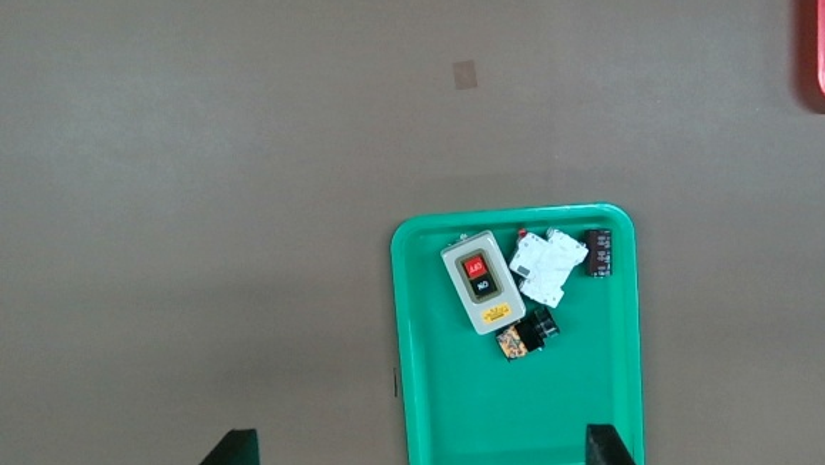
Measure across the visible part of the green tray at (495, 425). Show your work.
Physical size ≈ 26.6 cm
Edge pixels: (400, 363), (639, 346)
Size in the image = √((639 − 400)² + (363 − 346)²) = 240 px
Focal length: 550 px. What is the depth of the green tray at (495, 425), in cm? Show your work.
Depth = focal length × physical size / size in the image = 550 × 26.6 / 240 = 61.0 cm
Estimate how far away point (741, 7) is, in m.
0.595
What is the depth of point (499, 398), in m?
0.637
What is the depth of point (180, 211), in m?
0.616
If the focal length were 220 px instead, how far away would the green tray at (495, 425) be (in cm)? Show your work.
Depth = focal length × physical size / size in the image = 220 × 26.6 / 240 = 24.4 cm
